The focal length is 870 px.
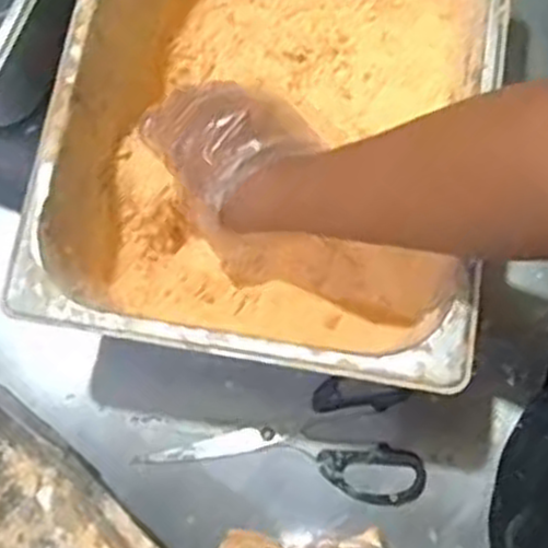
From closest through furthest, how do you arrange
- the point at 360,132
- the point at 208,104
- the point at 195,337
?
the point at 195,337 < the point at 208,104 < the point at 360,132

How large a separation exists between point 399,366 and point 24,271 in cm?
22.0

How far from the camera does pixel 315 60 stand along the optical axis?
65.5 cm

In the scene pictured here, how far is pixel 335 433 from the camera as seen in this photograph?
2.024ft

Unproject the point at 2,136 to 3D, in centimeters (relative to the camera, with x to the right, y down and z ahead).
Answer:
(-21.0, -10.7, 66.8)

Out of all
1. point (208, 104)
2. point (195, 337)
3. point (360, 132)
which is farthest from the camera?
point (360, 132)

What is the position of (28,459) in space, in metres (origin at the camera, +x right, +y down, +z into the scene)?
(-0.160, 0.119, 0.588)

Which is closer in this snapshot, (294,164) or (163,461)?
(294,164)

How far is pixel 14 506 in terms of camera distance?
0.591 m

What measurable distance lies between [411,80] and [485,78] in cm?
12.6

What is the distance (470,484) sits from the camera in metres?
0.606

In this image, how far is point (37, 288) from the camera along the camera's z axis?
50.1 cm

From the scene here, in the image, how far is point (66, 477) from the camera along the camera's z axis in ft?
1.897

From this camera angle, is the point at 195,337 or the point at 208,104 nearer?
the point at 195,337

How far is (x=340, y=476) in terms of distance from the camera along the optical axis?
24.01 inches

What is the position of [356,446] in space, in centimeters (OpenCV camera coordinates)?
(5.6, 11.7, 61.4)

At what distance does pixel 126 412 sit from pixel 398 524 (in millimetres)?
200

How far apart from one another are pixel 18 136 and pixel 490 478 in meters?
0.425

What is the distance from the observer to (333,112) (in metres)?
0.637

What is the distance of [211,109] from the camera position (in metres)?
0.563

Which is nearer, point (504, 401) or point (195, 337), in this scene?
point (195, 337)

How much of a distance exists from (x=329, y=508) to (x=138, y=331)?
206 millimetres

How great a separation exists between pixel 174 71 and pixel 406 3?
0.610 feet
